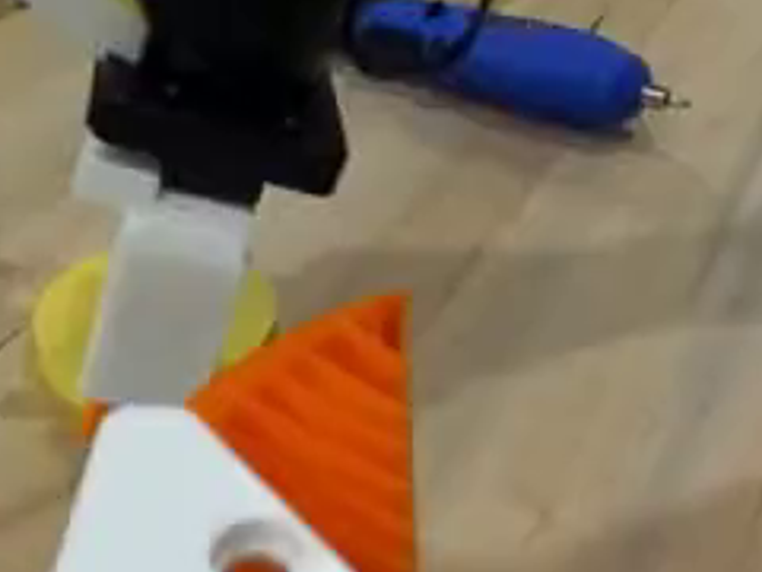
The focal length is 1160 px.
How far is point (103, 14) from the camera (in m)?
0.293
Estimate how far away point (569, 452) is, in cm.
40.0
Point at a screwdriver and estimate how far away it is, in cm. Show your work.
Location: (550, 71)
Endpoints: (508, 110), (528, 20)
Apparent size = sqrt((528 - 508)^2 + (110 - 20)^2) = 92 px
True size: about 4.6 cm
Depth = focal length * true size / apparent size = 1160 * 4.6 / 92 = 58.0 cm
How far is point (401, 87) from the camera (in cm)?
61.5
